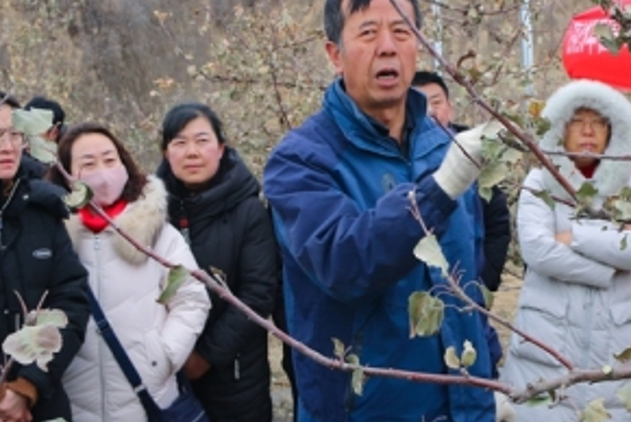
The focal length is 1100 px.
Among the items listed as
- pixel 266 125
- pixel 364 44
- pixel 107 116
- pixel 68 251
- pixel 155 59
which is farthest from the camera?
pixel 155 59

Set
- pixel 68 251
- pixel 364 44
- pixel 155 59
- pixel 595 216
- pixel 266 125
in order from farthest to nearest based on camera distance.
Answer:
pixel 155 59 > pixel 266 125 > pixel 68 251 > pixel 364 44 > pixel 595 216

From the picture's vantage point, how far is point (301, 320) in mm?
2210

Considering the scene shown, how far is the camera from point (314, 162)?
211cm

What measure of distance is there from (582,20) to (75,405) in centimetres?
384

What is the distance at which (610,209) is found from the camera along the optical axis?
1.45m

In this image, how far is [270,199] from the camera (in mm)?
2140

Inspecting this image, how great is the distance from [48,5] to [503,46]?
30.7ft

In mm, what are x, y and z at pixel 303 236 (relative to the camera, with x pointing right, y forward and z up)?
(-20, 2010, -44)

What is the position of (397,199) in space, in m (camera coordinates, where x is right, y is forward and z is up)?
(0.14, 1.83, 0.02)

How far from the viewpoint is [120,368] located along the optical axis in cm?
320

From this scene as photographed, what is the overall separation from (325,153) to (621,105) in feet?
4.74

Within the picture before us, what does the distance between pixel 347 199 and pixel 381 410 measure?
1.45 feet

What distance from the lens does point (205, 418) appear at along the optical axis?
3325 millimetres

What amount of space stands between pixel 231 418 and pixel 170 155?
83 cm

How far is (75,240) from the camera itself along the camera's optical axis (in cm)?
326

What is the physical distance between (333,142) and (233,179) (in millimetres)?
1374

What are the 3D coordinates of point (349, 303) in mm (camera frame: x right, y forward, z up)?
(66, 2125, -176)

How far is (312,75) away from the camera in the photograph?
23.9ft

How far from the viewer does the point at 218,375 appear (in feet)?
11.3

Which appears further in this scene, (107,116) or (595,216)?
(107,116)

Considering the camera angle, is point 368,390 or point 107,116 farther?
point 107,116

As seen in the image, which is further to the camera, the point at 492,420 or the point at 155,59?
the point at 155,59
